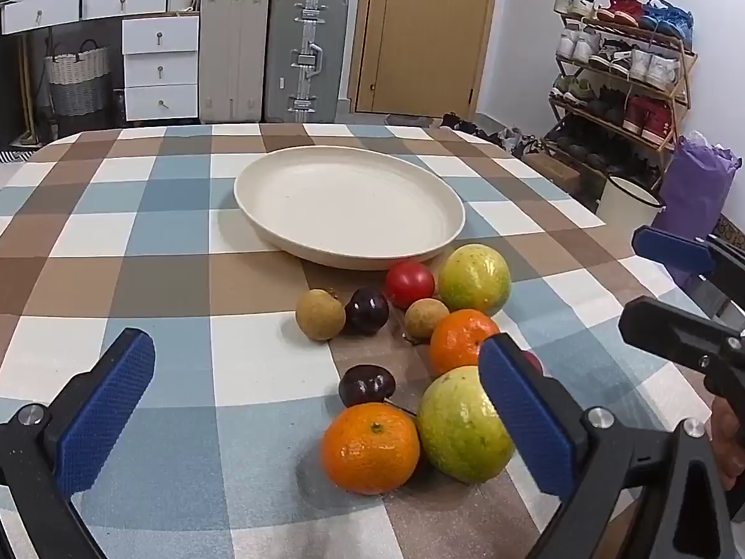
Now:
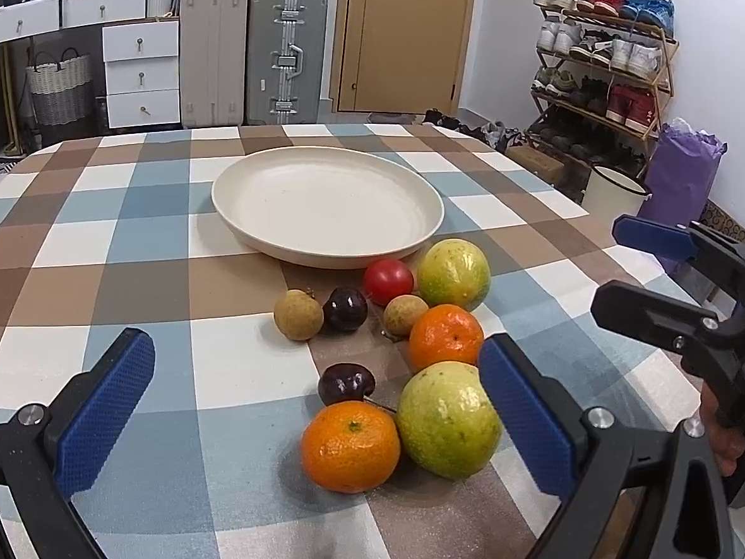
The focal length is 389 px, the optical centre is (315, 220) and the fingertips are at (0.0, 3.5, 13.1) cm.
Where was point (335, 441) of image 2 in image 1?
[357, 442]
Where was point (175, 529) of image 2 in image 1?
[190, 526]
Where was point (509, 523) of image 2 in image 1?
[522, 529]
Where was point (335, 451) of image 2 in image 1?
[357, 452]
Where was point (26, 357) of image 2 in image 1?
[41, 347]
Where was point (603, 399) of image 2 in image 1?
[611, 407]
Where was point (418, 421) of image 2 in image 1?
[440, 425]
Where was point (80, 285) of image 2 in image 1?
[98, 276]
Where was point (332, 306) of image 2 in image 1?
[354, 307]
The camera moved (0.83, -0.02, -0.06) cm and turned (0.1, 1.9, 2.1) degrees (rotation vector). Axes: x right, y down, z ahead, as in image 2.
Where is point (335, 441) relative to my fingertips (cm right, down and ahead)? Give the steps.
In image 1: (357, 442)
Lens distortion: too large to triangulate
Depth by eye ≈ 14.9 cm
Right of the camera ≈ 0.9 cm
Down from the camera ≈ 9.6 cm
From the fingertips = (right, down, depth) − fingertips = (0.9, 9.6, 14.9) − (0.0, 3.5, 13.1) = (0.9, 6.1, 1.8) cm
Between the fingers? no
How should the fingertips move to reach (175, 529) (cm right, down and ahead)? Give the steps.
In image 1: (190, 526)
Lens distortion: too large to triangulate
Depth by eye ≈ 12.1 cm
Right of the camera ≈ -6.1 cm
Down from the camera ≈ 13.5 cm
From the fingertips = (right, down, depth) − fingertips = (-6.1, 13.5, 12.1) − (0.0, 3.5, 13.1) = (-6.1, 10.0, -1.0) cm
Between the fingers? no
